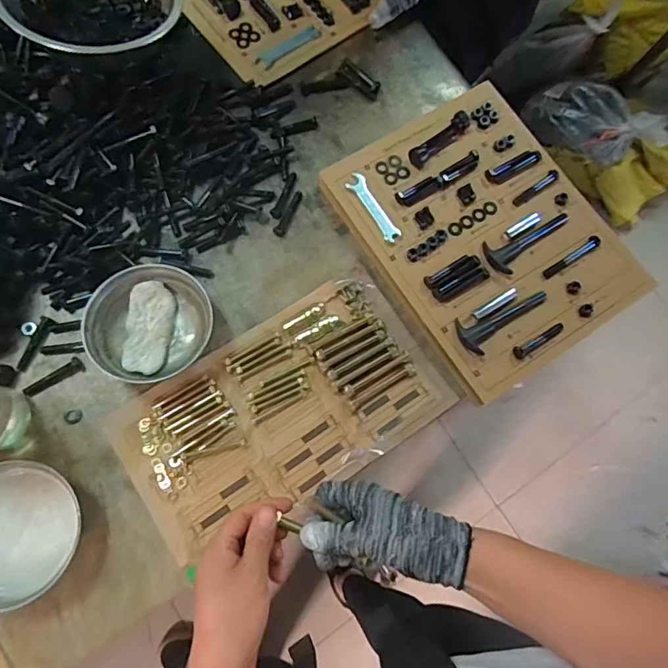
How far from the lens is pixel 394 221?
688mm

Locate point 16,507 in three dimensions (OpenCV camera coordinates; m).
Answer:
(-0.354, 0.193, 0.551)

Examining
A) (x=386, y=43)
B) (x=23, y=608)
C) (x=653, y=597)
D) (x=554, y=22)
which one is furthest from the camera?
(x=554, y=22)

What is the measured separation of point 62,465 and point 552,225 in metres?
0.71

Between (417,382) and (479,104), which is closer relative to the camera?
(417,382)

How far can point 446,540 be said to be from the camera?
1.323 feet

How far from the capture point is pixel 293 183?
2.357 feet

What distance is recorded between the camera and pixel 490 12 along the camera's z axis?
38.19 inches

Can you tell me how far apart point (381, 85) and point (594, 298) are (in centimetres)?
45.3

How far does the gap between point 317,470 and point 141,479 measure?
21.1cm

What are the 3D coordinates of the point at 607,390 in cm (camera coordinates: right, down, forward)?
(78.4, 16.3, 141.9)

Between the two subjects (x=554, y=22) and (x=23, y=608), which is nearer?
(x=23, y=608)

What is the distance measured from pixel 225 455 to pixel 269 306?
0.20m

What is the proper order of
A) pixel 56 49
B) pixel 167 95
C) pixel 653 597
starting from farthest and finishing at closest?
1. pixel 167 95
2. pixel 56 49
3. pixel 653 597

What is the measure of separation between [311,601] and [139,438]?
2.696ft

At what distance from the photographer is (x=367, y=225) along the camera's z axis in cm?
68.4

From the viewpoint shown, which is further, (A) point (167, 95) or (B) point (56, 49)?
(A) point (167, 95)

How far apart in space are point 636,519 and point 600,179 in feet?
3.41

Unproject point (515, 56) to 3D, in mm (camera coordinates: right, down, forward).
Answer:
(592, -908, 1616)

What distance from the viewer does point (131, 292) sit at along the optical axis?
2.083 ft

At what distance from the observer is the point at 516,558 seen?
38.8 centimetres

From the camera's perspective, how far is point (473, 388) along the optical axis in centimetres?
62.2

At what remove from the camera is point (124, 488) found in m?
0.59
